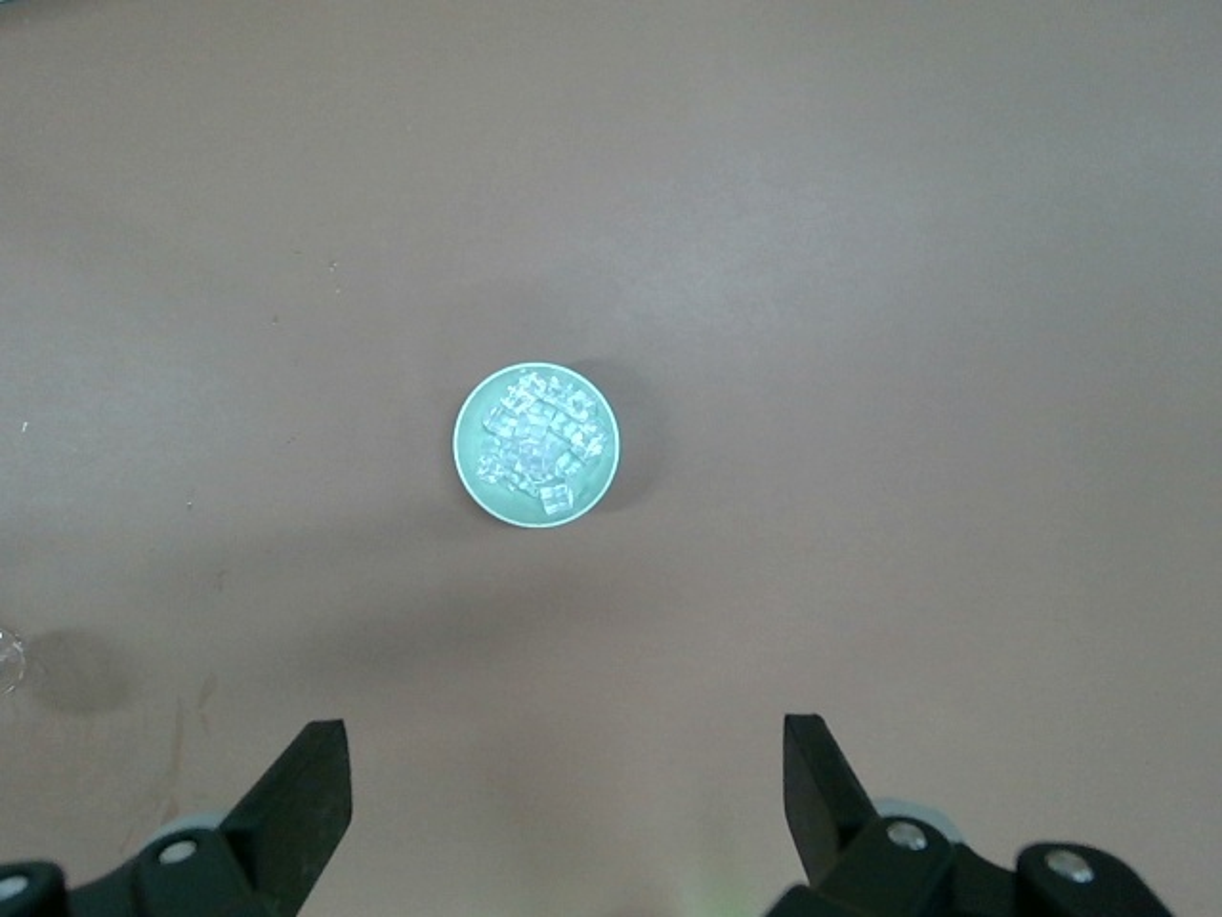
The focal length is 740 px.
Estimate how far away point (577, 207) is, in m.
0.62
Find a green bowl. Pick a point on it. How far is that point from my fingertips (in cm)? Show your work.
Where the fingertips would meet: at (566, 730), depth ≈ 16.4 cm
Green bowl: at (516, 507), depth ≈ 61.6 cm
Forward = object depth - fingertip depth = 61.6 - 16.4 = 45.2 cm
Right of the fingertips ≈ -7.1 cm
Down from the fingertips ≈ -2.2 cm
Total distance = sqrt(forward^2 + right^2 + down^2) = sqrt(45.2^2 + (-7.1)^2 + (-2.2)^2) = 45.8 cm
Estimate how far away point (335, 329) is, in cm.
63.4
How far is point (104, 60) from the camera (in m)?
0.61
